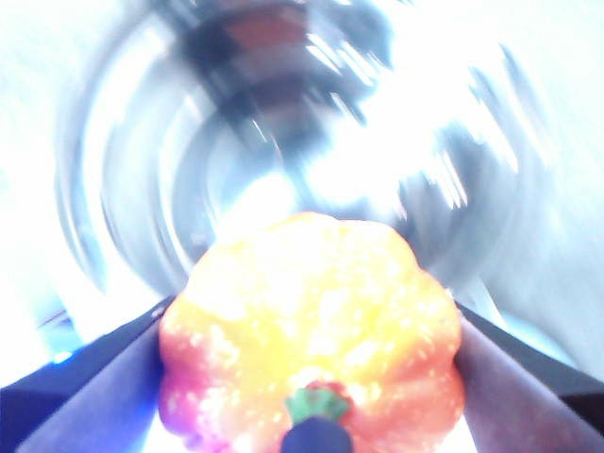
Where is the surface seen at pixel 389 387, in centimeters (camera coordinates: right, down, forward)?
(1.8, 3.6, 9.4)

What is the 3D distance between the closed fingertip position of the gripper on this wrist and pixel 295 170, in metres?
0.192

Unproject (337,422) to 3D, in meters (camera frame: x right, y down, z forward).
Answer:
(0.006, 0.040, 0.087)

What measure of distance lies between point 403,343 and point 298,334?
0.94 inches

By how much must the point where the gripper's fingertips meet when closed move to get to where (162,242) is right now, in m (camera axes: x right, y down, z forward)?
(-0.099, -0.015, 0.153)

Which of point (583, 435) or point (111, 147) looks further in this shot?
point (111, 147)

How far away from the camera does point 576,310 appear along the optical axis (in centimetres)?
32.5

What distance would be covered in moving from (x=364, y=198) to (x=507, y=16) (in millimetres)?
201

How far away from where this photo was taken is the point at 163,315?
115 mm

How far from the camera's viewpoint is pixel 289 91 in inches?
11.75

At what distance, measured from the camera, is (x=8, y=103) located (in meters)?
0.302

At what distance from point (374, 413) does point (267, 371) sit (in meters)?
0.024

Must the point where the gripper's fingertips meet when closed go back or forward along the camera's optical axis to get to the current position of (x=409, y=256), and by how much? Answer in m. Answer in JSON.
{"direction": "back", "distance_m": 0.026}

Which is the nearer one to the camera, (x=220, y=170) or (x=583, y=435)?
(x=583, y=435)

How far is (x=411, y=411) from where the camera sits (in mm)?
94

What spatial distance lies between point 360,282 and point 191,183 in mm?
221

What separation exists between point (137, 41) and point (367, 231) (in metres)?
0.220

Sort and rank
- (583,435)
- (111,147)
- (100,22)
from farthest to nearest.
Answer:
1. (100,22)
2. (111,147)
3. (583,435)

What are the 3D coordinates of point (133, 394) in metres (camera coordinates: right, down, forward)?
(-0.043, 0.041, 0.103)

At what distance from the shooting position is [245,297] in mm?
95

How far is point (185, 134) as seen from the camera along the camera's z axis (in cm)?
28.9

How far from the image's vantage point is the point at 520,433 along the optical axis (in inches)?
3.71

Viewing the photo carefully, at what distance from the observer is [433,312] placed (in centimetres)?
10.3

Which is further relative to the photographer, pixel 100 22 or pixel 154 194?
pixel 100 22

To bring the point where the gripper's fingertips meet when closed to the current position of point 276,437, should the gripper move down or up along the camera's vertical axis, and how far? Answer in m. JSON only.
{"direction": "down", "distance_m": 0.018}

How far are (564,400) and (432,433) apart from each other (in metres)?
0.029

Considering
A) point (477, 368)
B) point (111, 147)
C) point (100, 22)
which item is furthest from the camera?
point (100, 22)
